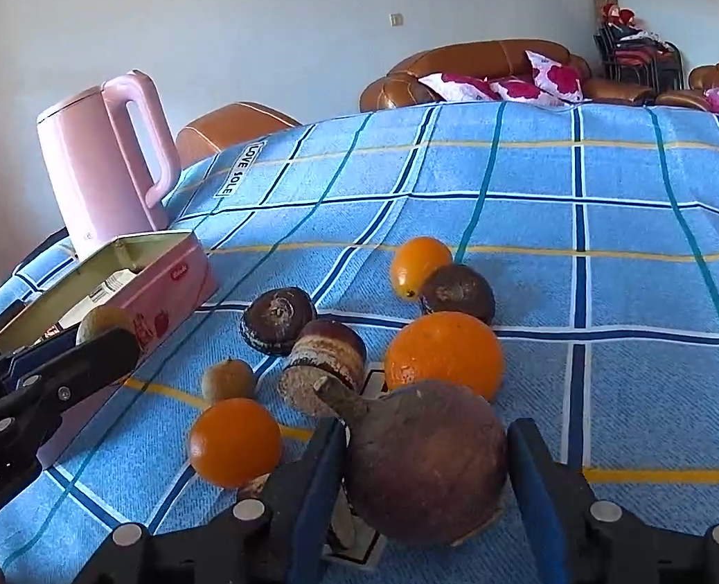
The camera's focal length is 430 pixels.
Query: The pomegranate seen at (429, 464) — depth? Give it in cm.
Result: approx. 9.5cm
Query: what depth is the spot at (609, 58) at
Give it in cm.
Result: approx. 292.4cm
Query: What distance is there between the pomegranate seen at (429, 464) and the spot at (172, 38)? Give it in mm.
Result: approx. 2526mm
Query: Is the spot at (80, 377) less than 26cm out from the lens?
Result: yes
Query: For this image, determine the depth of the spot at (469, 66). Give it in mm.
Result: approx. 2456mm
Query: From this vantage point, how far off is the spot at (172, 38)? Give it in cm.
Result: approx. 187.5cm
